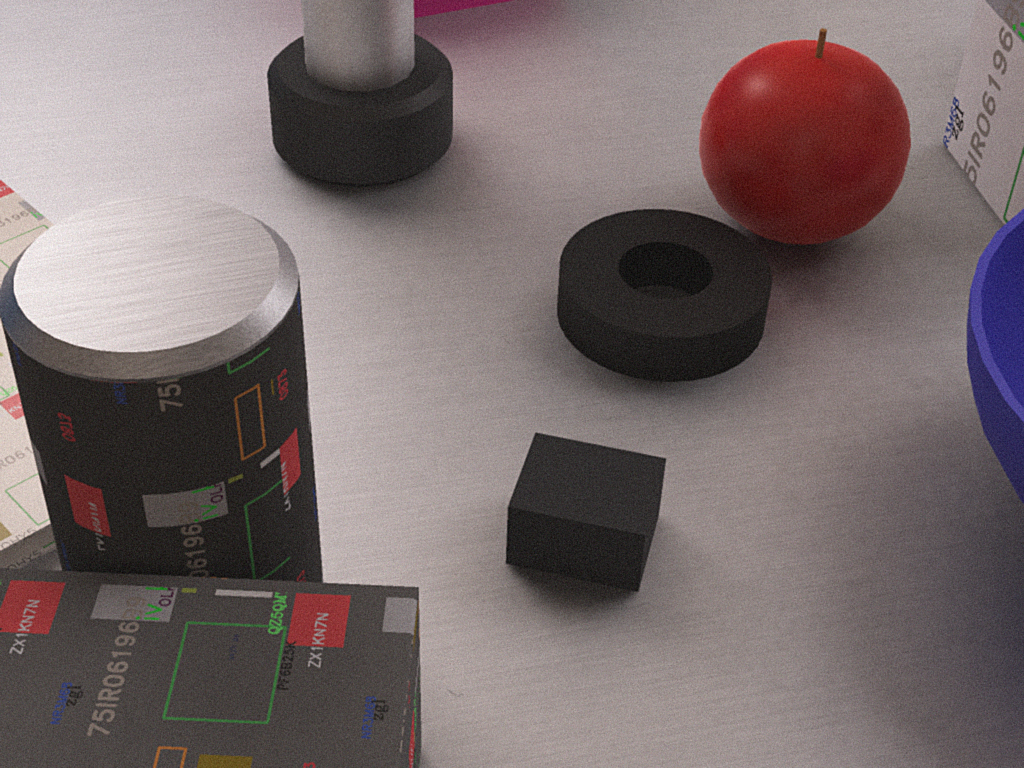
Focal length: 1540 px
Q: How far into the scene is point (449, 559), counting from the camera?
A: 44.4cm
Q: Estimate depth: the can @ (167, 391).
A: 32.5cm
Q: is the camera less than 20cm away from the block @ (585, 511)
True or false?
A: false
